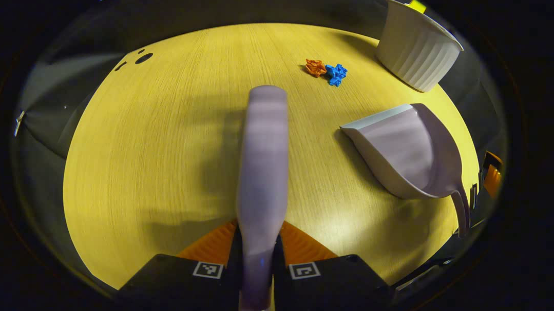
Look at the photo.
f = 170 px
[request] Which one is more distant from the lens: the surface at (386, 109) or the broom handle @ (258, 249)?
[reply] the surface at (386, 109)
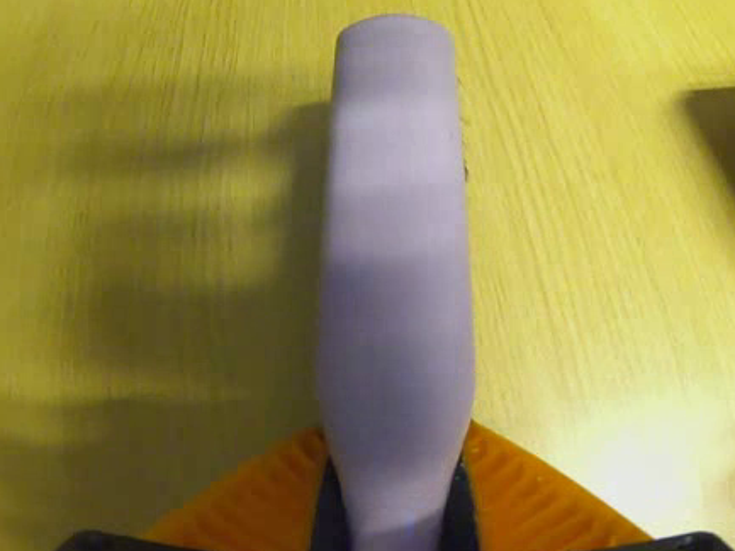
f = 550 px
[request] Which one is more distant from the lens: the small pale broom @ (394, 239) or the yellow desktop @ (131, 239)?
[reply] the yellow desktop
